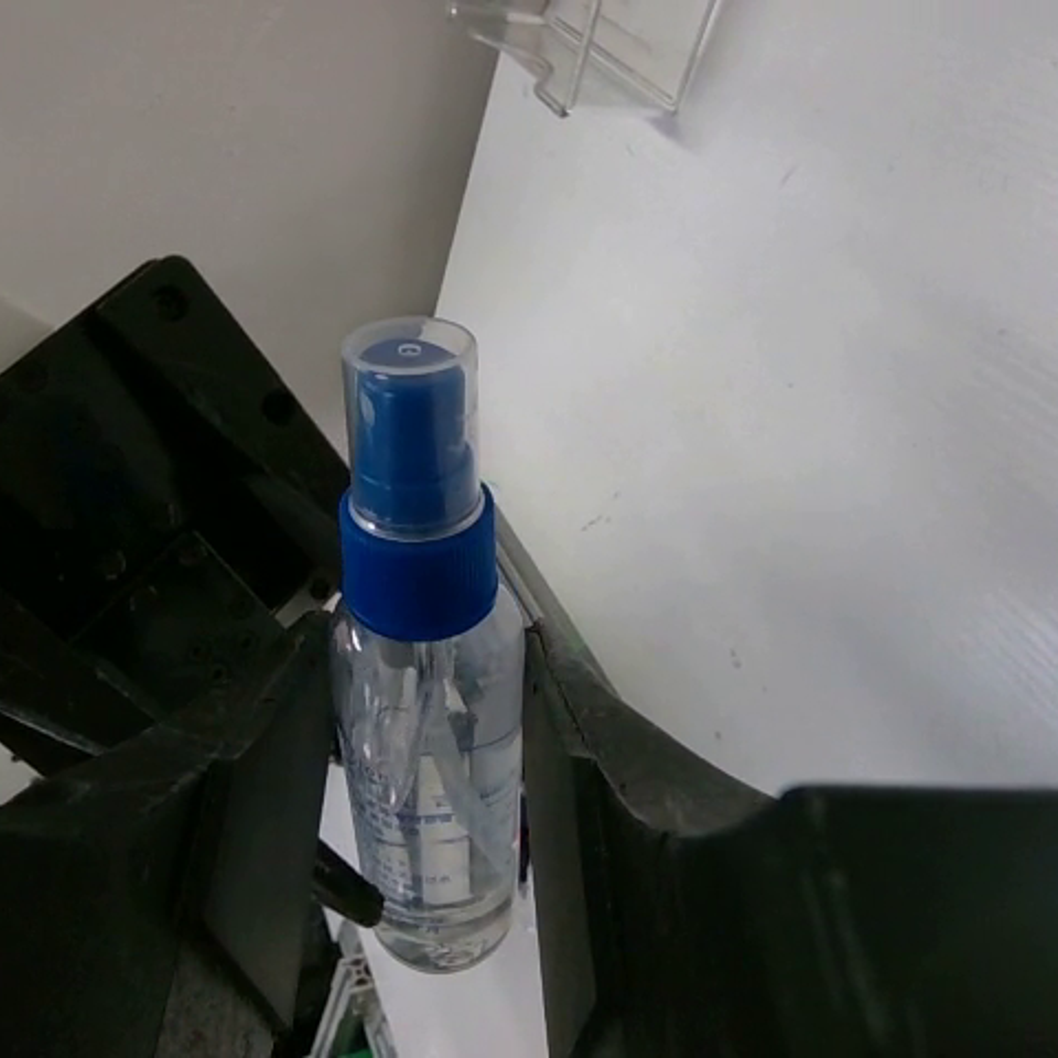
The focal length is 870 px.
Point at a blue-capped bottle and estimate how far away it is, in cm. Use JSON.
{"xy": [430, 629], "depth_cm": 12.0}
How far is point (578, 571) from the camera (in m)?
0.515
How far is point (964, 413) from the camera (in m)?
0.294
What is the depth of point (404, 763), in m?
0.134
